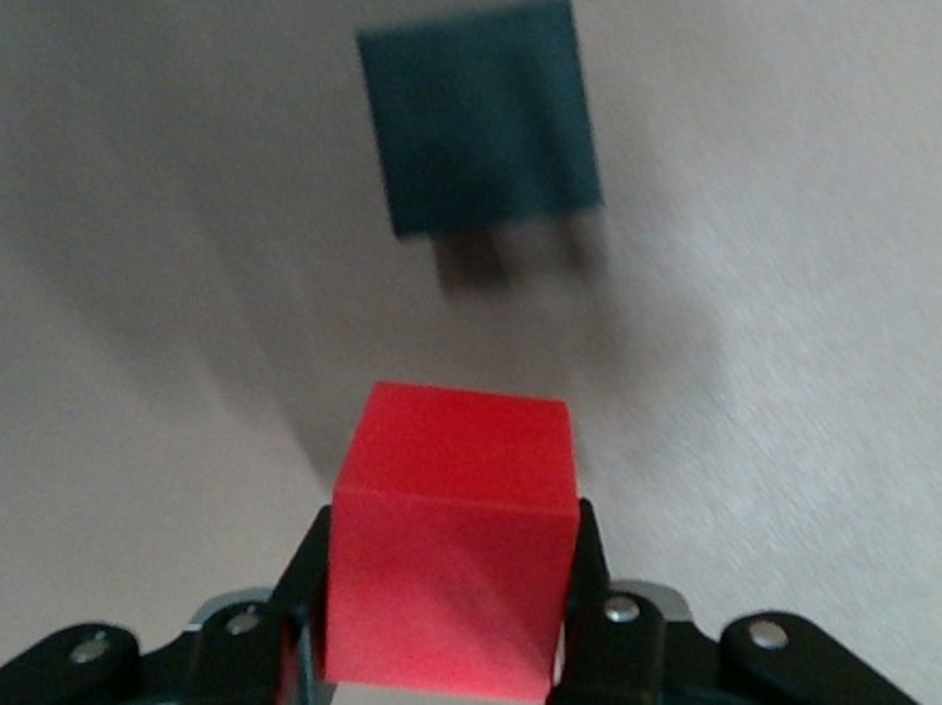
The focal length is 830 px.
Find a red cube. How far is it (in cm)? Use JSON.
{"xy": [455, 542], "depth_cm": 11.9}
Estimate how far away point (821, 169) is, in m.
0.16
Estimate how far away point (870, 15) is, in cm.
15.7
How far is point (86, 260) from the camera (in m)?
0.18
